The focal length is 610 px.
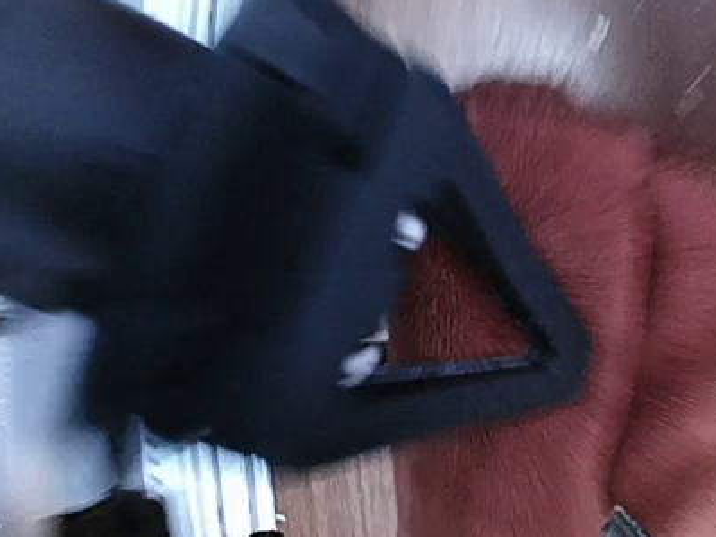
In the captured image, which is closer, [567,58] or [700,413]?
[700,413]

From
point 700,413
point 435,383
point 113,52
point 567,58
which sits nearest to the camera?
point 113,52

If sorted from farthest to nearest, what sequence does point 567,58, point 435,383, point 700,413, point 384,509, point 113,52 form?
point 384,509 → point 567,58 → point 700,413 → point 435,383 → point 113,52

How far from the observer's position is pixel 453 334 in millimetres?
142

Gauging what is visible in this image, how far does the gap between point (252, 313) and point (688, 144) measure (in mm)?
122

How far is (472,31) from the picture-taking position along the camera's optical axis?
0.19m

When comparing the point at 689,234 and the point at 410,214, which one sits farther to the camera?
the point at 689,234

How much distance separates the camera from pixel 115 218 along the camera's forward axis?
8.1cm

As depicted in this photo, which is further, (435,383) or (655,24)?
(655,24)

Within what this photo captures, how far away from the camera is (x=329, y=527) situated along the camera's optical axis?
0.782 ft

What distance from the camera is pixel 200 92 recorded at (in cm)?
8.3

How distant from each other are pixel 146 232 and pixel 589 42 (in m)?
0.14

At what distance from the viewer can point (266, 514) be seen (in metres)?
0.27

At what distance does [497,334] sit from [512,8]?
0.11 meters

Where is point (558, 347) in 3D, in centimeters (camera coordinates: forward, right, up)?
(12.9, 4.4, -1.8)

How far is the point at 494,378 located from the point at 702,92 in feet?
0.31

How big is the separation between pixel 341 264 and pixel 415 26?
0.15m

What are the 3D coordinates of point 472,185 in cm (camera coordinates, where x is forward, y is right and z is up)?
(10.3, 2.0, 1.4)

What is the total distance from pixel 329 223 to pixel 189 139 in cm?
2.3

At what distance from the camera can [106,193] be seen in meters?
0.08

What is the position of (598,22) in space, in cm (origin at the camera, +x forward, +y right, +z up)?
(15.8, 6.9, 7.2)

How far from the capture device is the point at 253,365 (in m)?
0.09

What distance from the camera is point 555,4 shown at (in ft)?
0.55
